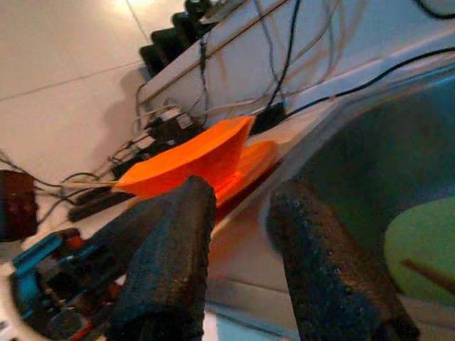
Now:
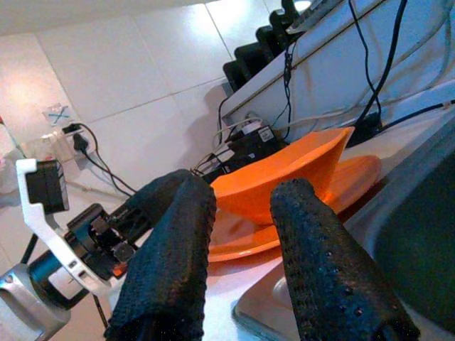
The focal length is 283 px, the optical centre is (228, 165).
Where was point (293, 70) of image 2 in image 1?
[208, 59]
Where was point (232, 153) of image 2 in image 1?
[152, 139]
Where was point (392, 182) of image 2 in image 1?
[284, 163]
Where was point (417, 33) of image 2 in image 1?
[309, 34]
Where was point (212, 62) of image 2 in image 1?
[127, 45]
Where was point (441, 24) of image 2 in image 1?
[326, 28]
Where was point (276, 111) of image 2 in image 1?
[194, 99]
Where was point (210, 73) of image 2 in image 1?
[126, 57]
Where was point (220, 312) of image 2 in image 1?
hidden
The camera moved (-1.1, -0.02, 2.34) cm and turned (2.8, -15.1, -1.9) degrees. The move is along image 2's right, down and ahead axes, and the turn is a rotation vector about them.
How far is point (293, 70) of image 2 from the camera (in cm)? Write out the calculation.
Match in image 1: (208, 59)
Lens distortion: small
With the camera's turn undone = (208, 59) rotated by (-2.8, 15.1, 1.9) degrees = (286, 73)
Parallax in x = 286 - 293 = -7 px, too small to triangulate
Depth ~ 63.6 cm
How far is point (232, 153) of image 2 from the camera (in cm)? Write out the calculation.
Match in image 1: (152, 139)
Lens distortion: small
With the camera's turn undone = (152, 139) rotated by (-2.8, 15.1, 1.9) degrees = (229, 152)
Parallax in x = 229 - 232 = -3 px, too small to triangulate
Depth ~ 76.1 cm
